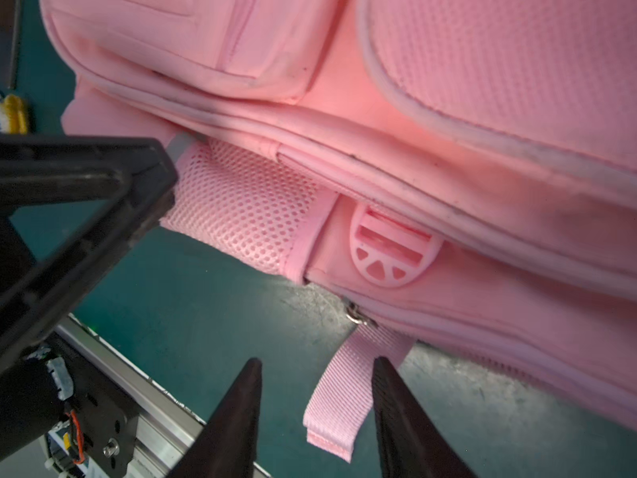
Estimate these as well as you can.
Judging from the image, how far is the spot at pixel column 334, row 298 from the loose webbing strap at column 347, row 396? (Unit: centimeters) Digits only. -> 4.4
Checking: how far is the loose webbing strap at column 347, row 396 from my camera right now? (Unit: centimeters) Digits only. -> 12.3
Out of the spot at pixel column 323, row 403 and the spot at pixel column 255, row 376, which is closer in? -> spot at pixel column 255, row 376
Could you check if the spot at pixel column 542, row 220 is closer to the camera than 10 cm? -> yes
